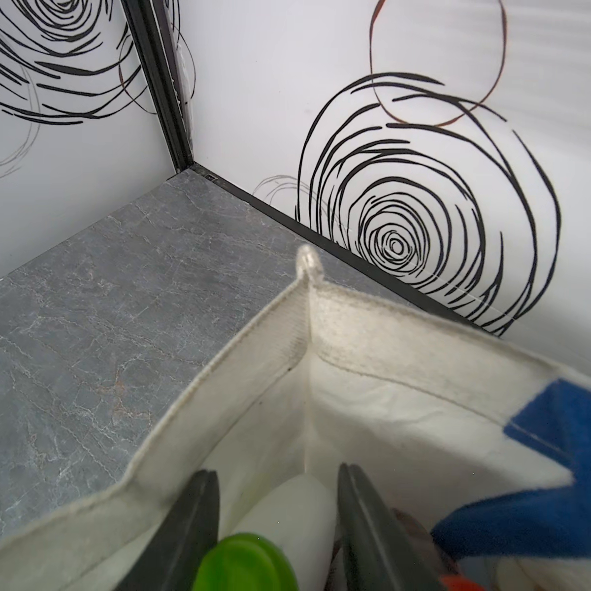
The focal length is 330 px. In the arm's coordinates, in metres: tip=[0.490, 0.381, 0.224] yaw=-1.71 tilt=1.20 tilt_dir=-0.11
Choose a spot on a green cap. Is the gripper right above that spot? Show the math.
Green cap: pixel (248, 562)
Going straight down, the gripper lands at: (296, 565)
Gap right in the image ≈ -0.006 m
Gap up in the image ≈ -0.019 m
Image right, in the arm's axes = (cos(yaw), sin(yaw)) = (cos(-1.71), sin(-1.71)) = (-0.139, -0.990)
Image up, in the arm's axes = (-sin(yaw), cos(yaw)) = (0.990, -0.139)
Move = gap right * image right + gap up * image up = -0.006 * (-0.139, -0.990) + (-0.019) * (0.990, -0.139) = (-0.018, 0.009) m
New position = tip + move = (0.490, 0.381) + (-0.018, 0.009) = (0.472, 0.390) m
Distance to move = sqrt((-0.018)^2 + 0.009^2) = 0.02012 m
Lined up (within 0.02 m)? 0.02012 >= 0.02, so no
